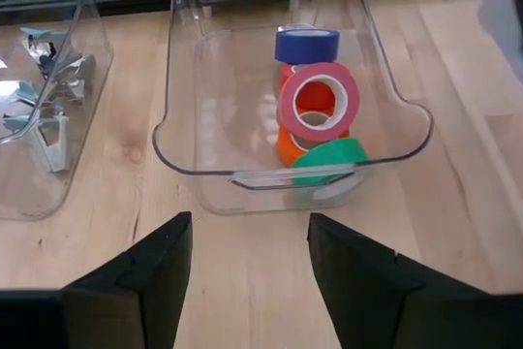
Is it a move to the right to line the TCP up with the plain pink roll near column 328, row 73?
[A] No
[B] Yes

[B]

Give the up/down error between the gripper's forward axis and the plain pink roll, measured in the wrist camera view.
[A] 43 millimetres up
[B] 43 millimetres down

[A]

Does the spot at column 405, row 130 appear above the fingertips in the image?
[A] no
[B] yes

[B]

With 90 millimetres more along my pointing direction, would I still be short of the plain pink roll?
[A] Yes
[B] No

[A]

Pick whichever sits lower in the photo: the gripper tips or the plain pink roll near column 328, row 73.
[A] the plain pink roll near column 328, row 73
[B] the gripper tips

[B]

